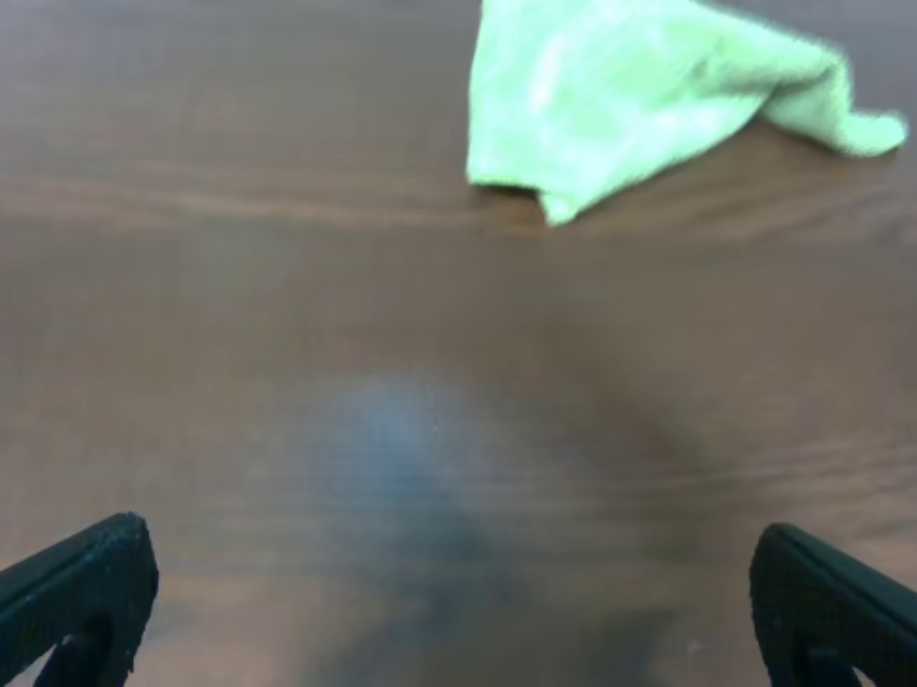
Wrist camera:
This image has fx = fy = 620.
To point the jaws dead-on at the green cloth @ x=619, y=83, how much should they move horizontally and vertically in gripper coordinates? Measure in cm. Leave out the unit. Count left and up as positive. -8.6, 6.0
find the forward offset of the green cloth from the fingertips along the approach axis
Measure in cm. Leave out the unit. 27.0
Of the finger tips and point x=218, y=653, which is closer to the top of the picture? the finger tips
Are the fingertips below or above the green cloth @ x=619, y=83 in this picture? below
